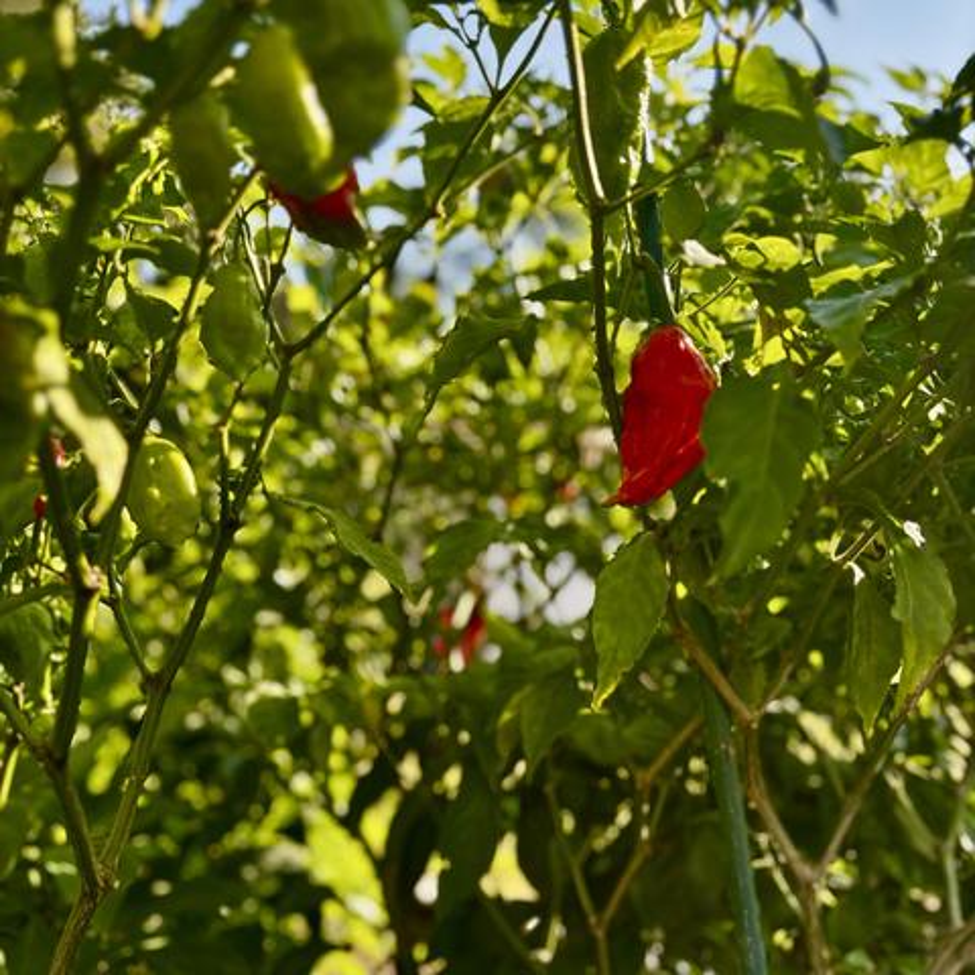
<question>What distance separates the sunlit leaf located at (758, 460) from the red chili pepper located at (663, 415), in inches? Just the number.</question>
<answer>4.6</answer>
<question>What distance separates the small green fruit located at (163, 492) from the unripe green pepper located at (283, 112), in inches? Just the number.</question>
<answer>7.9</answer>
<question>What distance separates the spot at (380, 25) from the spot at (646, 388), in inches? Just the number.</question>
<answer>9.1</answer>
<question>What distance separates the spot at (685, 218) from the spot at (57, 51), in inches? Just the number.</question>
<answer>12.5</answer>
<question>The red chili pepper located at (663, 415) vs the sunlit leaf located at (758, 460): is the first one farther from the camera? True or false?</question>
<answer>true</answer>
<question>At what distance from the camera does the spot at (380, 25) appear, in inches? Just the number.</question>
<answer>25.2</answer>
